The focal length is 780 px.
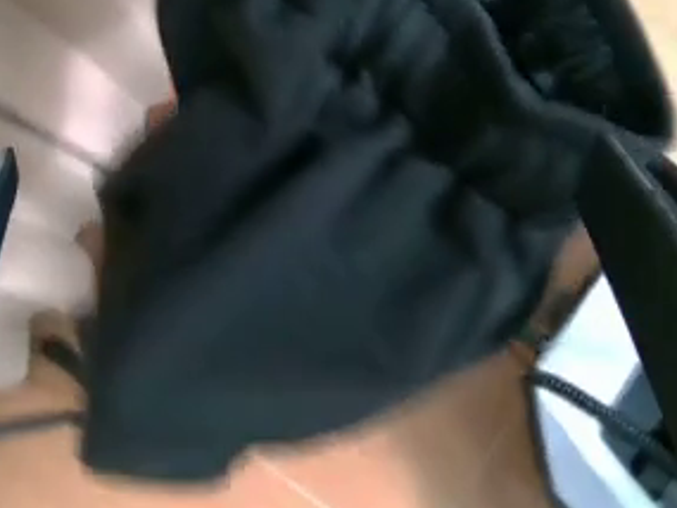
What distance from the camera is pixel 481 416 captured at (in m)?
1.311

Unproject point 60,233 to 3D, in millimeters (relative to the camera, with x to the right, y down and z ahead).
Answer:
(-499, -35, 1343)

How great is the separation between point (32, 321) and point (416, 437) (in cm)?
72.9

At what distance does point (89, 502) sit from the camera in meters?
1.367

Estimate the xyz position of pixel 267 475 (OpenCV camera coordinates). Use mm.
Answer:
(-124, 375, 1332)

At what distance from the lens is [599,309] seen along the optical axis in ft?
3.461

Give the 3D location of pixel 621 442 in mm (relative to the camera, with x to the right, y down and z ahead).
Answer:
(346, 233, 1031)

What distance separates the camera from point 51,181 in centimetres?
115.2

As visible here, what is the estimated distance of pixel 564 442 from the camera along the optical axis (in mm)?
1031

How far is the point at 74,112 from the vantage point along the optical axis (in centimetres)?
114.4

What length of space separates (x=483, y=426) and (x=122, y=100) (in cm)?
81.5

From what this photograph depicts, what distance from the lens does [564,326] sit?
3.481 ft

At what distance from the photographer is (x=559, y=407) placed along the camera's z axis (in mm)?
1038

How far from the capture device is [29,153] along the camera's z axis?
3.426 ft
